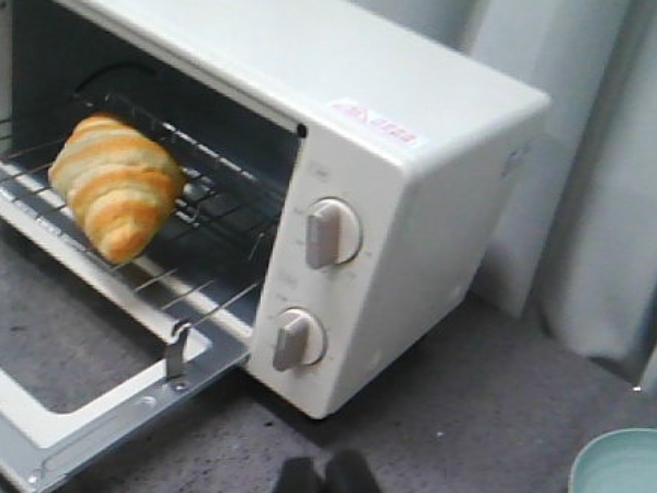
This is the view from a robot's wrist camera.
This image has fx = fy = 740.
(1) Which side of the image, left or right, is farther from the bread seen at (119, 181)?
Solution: Right
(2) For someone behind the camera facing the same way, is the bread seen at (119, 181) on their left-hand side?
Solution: Yes
